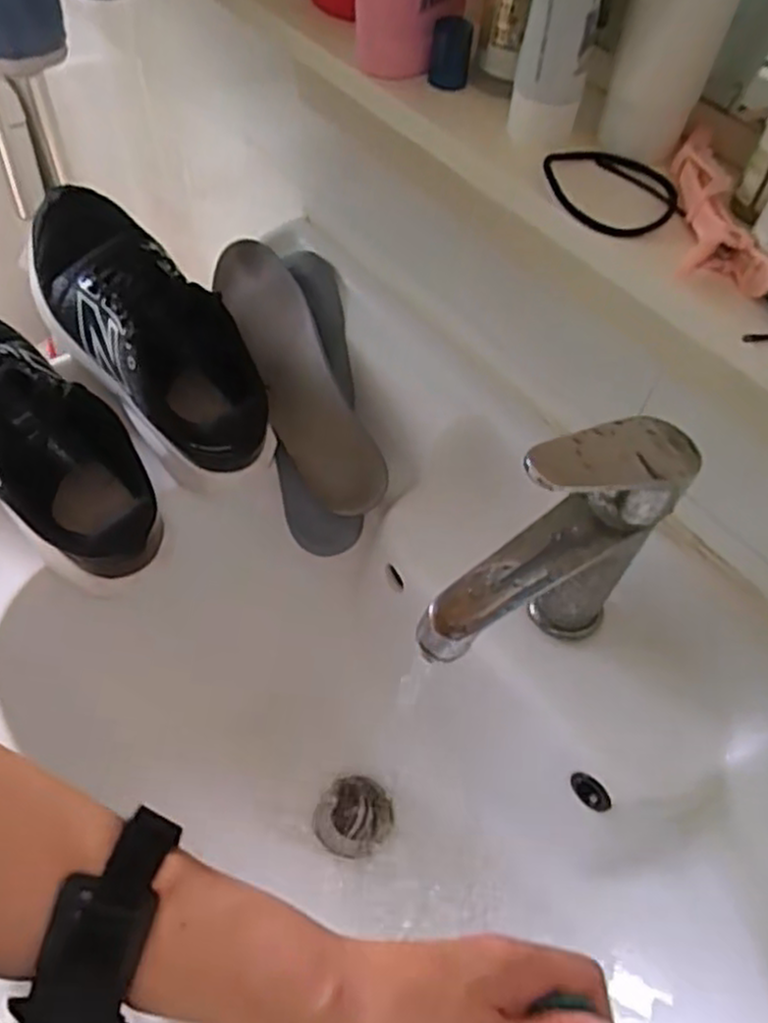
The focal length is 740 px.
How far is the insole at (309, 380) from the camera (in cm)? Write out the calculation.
Opposite edges: (231, 243), (361, 514)
True size across the line of sight ≈ 24.5 cm
Size in the image = sqrt((361 - 231)^2 + (514 - 243)^2) = 301 px
Distance from the camera = focal length * true size / size in the image = 740 * 24.5 / 301 = 60.2 cm
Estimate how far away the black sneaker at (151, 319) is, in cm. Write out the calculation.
Opposite edges: (40, 203), (268, 463)
True size across the line of sight ≈ 26.2 cm
Size in the image = sqrt((268 - 40)^2 + (463 - 203)^2) = 346 px
Distance from the camera = focal length * true size / size in the image = 740 * 26.2 / 346 = 56.0 cm
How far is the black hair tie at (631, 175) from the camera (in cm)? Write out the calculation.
Opposite edges: (546, 179), (680, 213)
True size across the line of sight ≈ 6.1 cm
Size in the image = sqrt((680 - 546)^2 + (213 - 179)^2) = 138 px
Distance from the camera = focal length * true size / size in the image = 740 * 6.1 / 138 = 32.7 cm
